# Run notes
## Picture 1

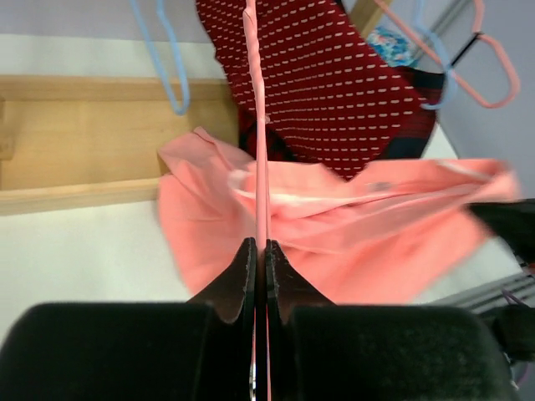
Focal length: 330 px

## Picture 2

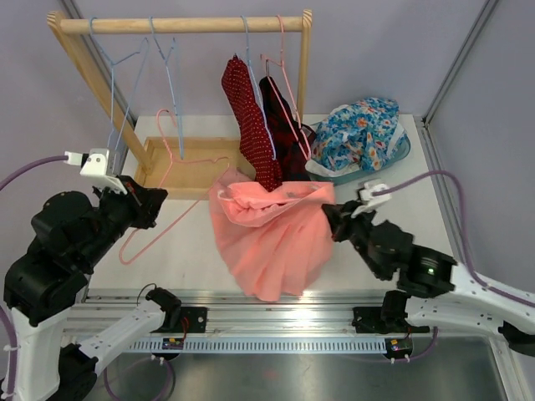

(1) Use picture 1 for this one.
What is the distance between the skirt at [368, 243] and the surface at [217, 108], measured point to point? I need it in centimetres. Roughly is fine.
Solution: 45 centimeters
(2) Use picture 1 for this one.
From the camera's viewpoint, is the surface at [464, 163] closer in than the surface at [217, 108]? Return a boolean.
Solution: true
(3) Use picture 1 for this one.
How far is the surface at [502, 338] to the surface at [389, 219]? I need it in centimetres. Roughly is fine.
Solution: 36 centimeters
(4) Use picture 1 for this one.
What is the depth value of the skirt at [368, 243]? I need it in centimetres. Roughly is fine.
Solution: 40 centimeters
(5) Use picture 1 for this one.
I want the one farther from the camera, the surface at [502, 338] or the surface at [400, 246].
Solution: the surface at [502, 338]
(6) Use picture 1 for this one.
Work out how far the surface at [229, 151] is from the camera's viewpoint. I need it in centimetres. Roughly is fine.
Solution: 57 centimeters
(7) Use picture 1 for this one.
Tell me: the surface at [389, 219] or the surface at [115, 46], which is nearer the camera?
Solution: the surface at [389, 219]
